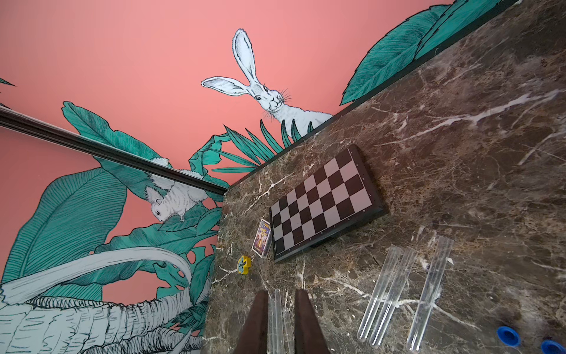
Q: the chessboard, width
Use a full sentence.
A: The chessboard is roughly 141 mm across.
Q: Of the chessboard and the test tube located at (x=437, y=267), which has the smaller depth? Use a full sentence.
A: Between the chessboard and the test tube located at (x=437, y=267), the one more in the foreground is the test tube.
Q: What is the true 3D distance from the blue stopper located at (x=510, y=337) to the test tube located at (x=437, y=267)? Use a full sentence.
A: Taking depth into account, the blue stopper located at (x=510, y=337) and the test tube located at (x=437, y=267) are 80 mm apart.
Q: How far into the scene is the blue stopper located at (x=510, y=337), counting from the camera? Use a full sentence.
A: In camera coordinates, the blue stopper located at (x=510, y=337) has a depth of 203 mm.
